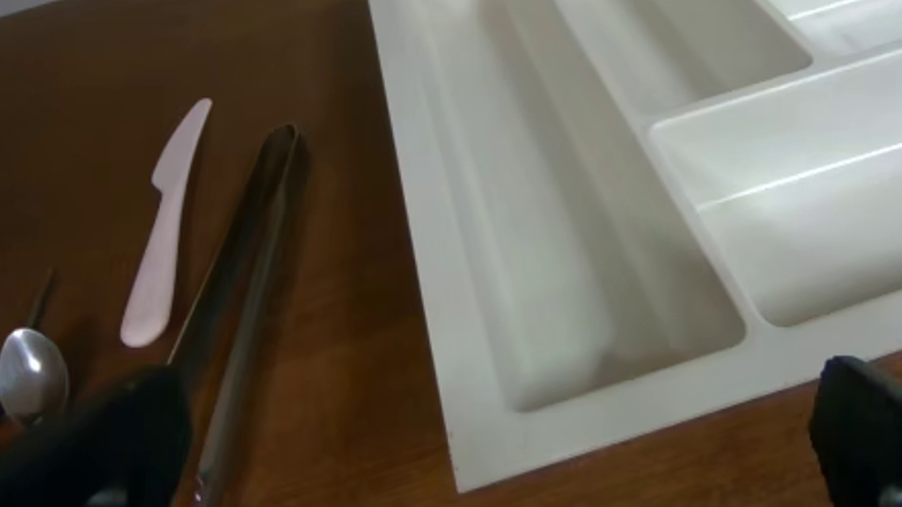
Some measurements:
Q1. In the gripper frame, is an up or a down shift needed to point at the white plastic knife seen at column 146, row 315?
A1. down

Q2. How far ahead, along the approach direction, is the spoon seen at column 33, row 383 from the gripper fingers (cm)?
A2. 12.3

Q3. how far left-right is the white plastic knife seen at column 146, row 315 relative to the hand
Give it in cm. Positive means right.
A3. -15.9

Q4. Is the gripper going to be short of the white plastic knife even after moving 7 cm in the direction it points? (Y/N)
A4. Y

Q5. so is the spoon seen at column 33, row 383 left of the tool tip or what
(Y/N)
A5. Y

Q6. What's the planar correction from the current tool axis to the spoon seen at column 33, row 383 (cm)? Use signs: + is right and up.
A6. [-18.6, -12.1]

